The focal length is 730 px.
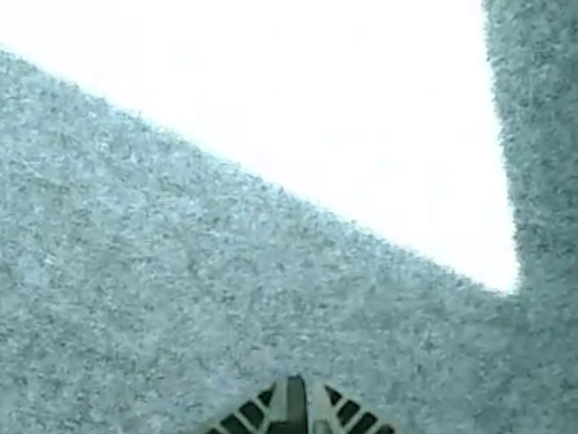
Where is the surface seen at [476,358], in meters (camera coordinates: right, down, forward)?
(0.060, 0.045, 0.225)

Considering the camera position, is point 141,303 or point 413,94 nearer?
point 413,94

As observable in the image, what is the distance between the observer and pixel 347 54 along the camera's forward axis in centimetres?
21.4

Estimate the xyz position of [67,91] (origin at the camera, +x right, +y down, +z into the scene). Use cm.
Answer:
(-6.6, -3.7, 22.8)

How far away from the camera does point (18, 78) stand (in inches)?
9.05

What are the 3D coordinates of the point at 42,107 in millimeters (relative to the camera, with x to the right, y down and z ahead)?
(-73, -32, 231)

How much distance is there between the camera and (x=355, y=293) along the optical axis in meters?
0.227

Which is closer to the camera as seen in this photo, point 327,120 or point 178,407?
point 327,120

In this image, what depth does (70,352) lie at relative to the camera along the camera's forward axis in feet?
0.808

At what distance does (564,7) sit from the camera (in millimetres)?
202

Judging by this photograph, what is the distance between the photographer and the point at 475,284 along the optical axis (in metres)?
0.221

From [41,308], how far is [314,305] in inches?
3.53

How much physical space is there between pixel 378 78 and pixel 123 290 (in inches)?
4.11

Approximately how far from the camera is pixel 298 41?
21.5 cm

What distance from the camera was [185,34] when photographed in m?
0.220

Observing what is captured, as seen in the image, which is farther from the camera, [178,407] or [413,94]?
[178,407]

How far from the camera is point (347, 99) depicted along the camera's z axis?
8.50 inches

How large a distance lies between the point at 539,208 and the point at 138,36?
0.128m

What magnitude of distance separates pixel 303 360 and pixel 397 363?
0.030 metres

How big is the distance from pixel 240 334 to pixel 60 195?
70 millimetres

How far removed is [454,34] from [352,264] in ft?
0.241
